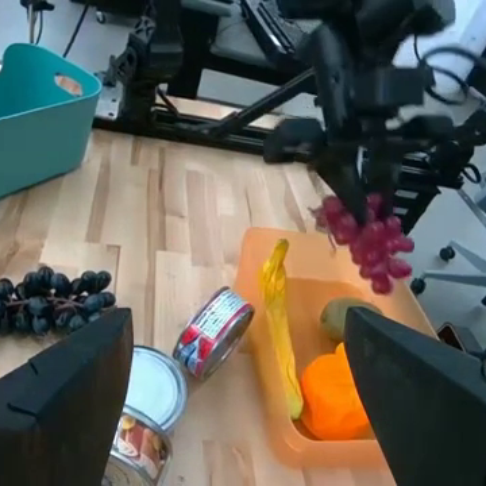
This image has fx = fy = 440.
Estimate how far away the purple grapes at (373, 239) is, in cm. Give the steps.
Real size ~ 10.1 cm
Edge pixels: (338, 198), (407, 279)
Size in pixels = sqrt((407 - 338)**2 + (279 - 198)**2) = 106 px
Depth = focal length * real size / size in pixels = 440 * 10.1 / 106 = 41.9 cm
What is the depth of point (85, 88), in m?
0.592
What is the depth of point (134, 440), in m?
0.285
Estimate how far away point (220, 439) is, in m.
0.385
